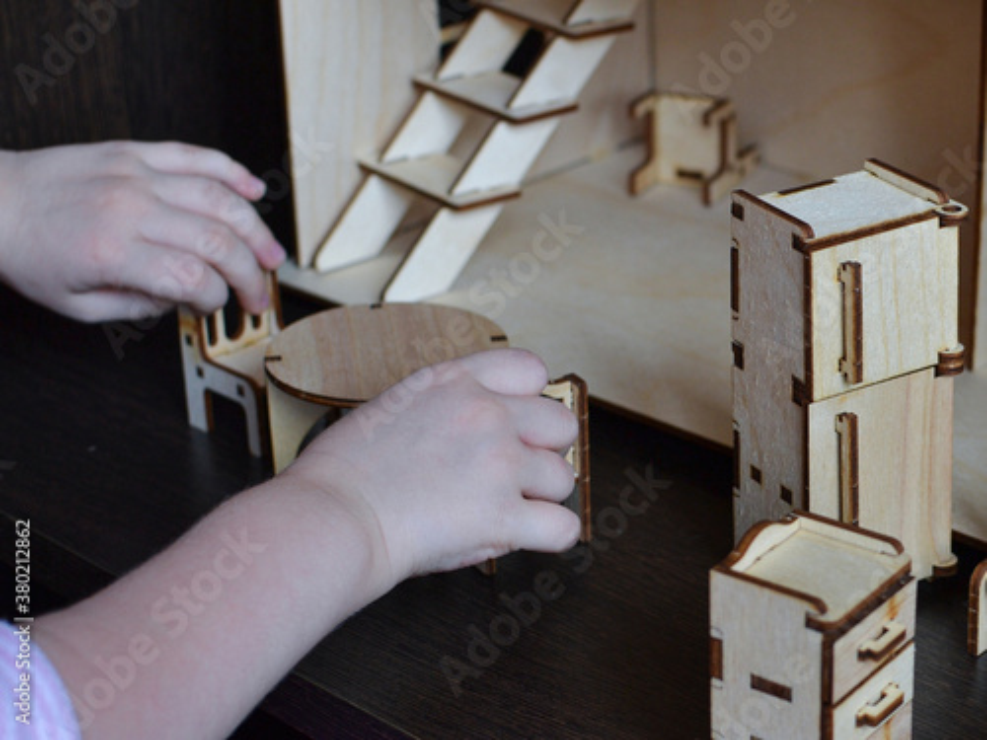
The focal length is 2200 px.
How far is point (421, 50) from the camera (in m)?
1.071
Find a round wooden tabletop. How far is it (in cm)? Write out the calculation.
Location: (372, 348)
Edges: (265, 368), (496, 324)
Apparent size = sqrt((496 - 265)**2 + (368 - 324)**2) = 235 px
Real size ~ 9.0 cm
Distance = focal length * real size / apparent size = 2200 * 9.0 / 235 = 84.3 cm
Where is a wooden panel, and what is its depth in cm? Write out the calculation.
Location: (768, 362)
Edges: (757, 200), (768, 516)
Apparent size = sqrt((768 - 757)**2 + (516 - 200)**2) = 316 px
Real size ~ 10.7 cm
Distance = focal length * real size / apparent size = 2200 * 10.7 / 316 = 74.5 cm
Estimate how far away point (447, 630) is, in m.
0.767
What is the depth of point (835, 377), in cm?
72.8
